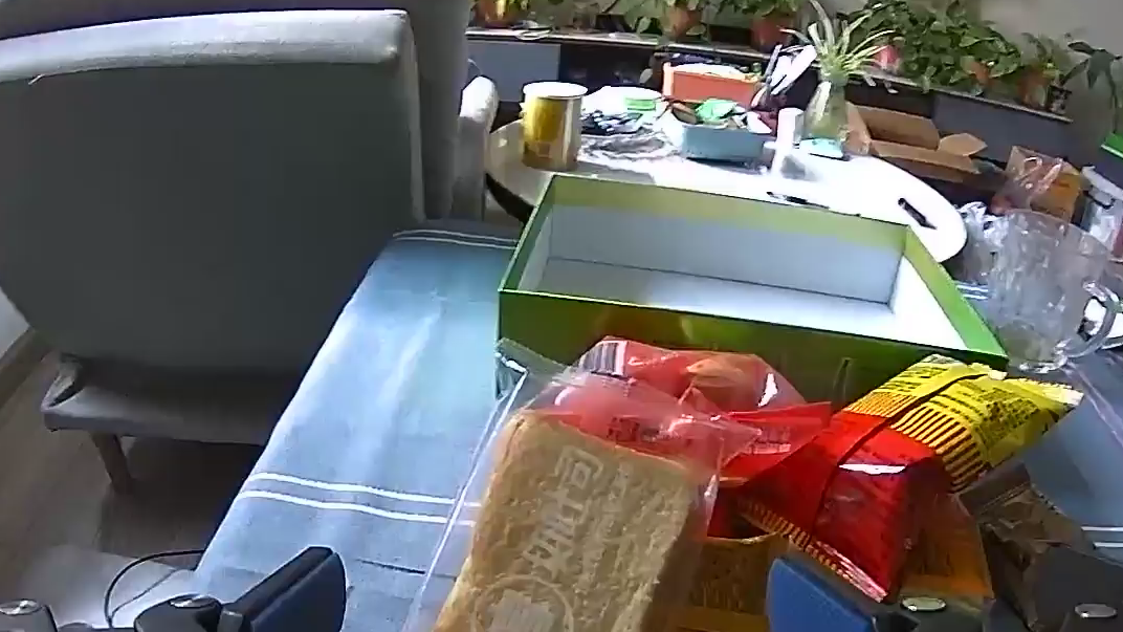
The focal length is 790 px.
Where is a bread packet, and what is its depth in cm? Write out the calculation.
Position in the image: (569, 579)
Edges: (476, 516), (685, 599)
Span in pixels = sqrt((685 - 476)^2 + (599 - 516)^2) = 225 px
True span: about 7.6 cm
Depth = focal length * true span / span in pixels = 790 * 7.6 / 225 = 26.7 cm
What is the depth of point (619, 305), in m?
0.375
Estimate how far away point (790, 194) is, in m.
1.091
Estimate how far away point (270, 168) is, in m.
0.639
